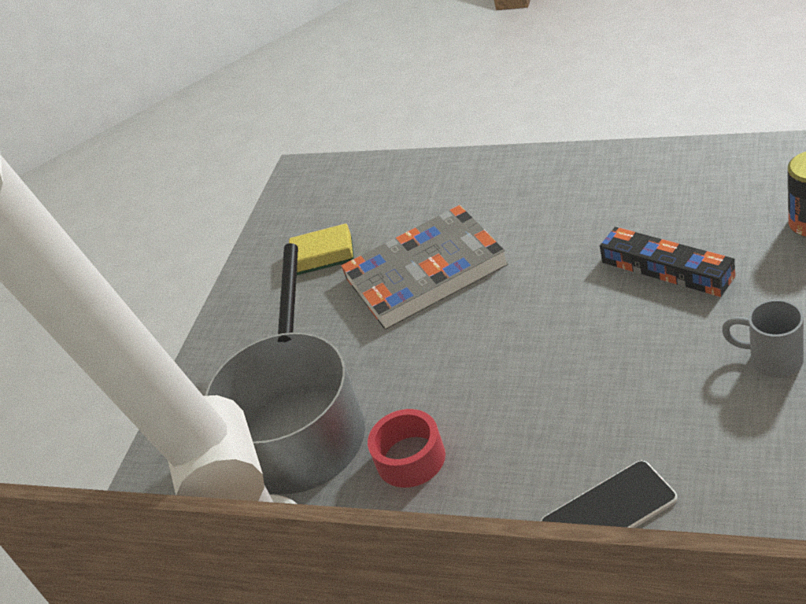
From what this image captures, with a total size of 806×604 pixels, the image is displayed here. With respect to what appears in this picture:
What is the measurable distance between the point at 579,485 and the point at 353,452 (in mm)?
318

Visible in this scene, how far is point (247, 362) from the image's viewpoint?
1611 mm

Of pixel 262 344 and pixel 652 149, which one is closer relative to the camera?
pixel 262 344

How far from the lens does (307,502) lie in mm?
1517

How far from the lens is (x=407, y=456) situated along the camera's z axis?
1532 millimetres

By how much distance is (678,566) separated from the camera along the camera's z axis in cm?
108.3

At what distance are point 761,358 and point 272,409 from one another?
0.69 meters

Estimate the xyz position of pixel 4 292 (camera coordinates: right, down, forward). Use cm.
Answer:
(-122.6, -2.8, 345.9)

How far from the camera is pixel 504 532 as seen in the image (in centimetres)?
112.3

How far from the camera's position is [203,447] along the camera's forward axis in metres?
1.28

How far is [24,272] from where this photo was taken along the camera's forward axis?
1.07 meters

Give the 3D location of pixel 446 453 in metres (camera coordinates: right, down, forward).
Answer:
(0.059, 0.205, 1.519)

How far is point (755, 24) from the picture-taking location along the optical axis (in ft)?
11.54

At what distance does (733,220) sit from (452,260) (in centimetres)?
43.4

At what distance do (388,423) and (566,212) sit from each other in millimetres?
514

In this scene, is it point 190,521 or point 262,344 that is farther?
point 262,344

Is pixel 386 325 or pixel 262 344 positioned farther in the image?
pixel 386 325
